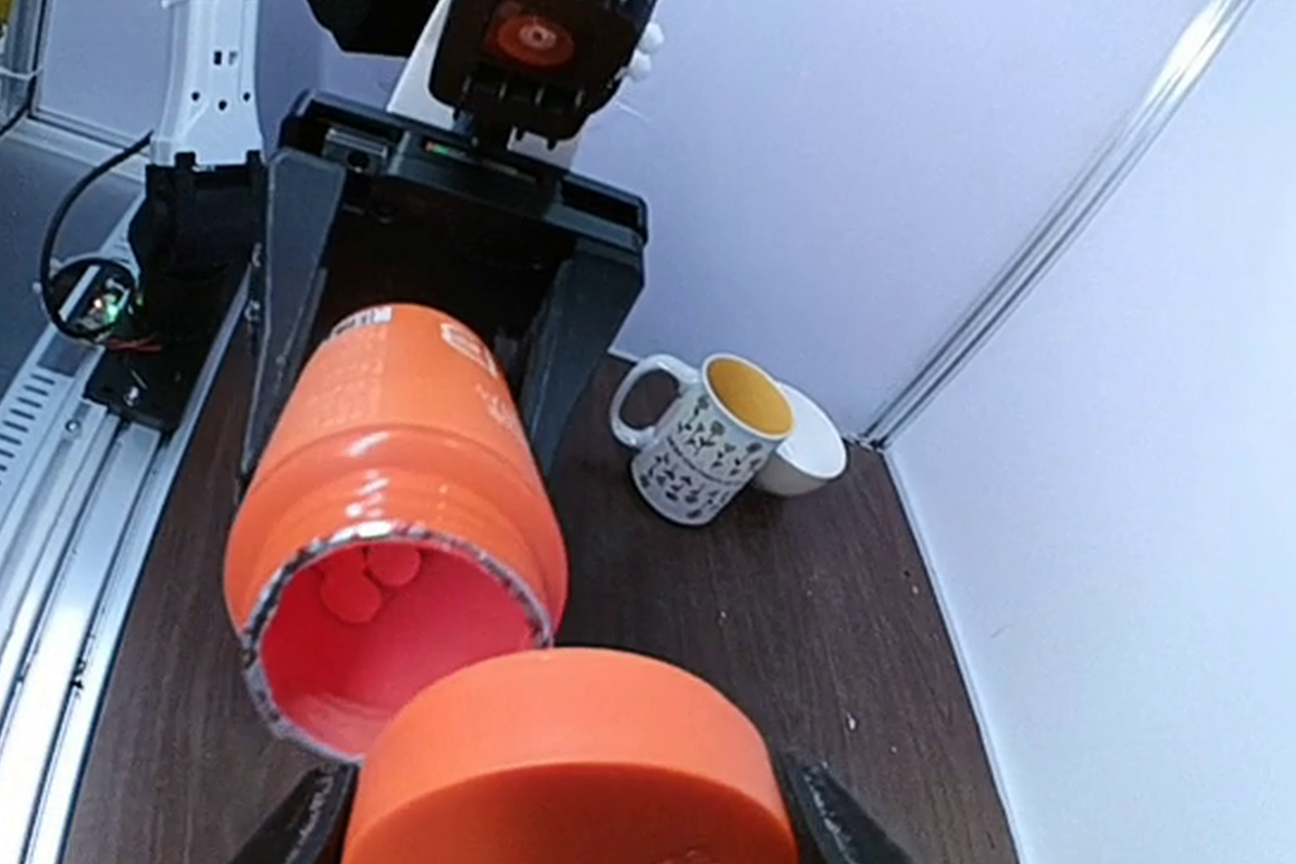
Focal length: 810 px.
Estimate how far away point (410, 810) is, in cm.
6.7
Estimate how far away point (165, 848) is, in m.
0.315
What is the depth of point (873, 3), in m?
0.614
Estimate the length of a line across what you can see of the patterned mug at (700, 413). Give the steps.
Physical size ≈ 13.4 cm
Edges: (635, 484), (749, 362)
Size in the image = sqrt((749 - 635)^2 + (484 - 362)^2) = 167 px
